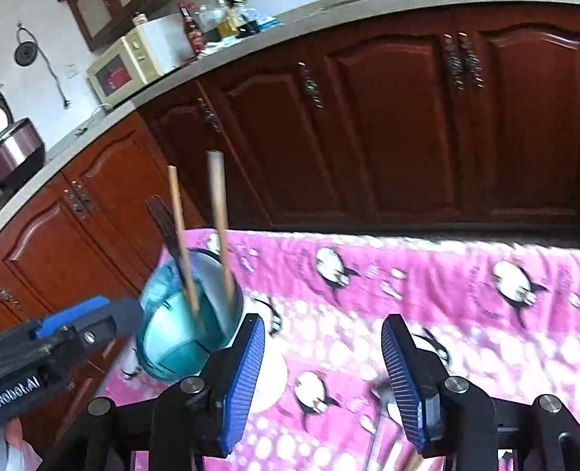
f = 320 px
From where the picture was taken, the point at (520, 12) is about 45cm away.
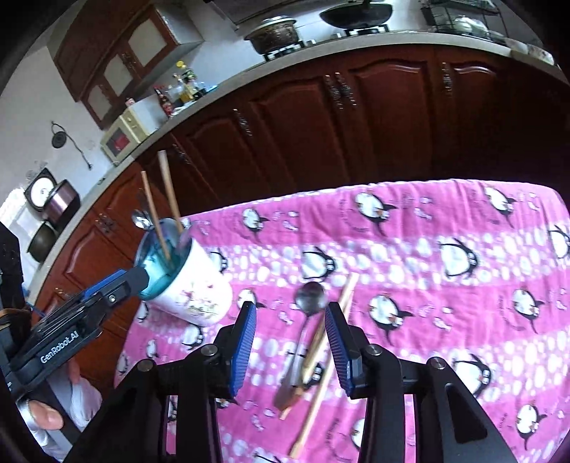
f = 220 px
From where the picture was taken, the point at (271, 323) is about 27cm away.
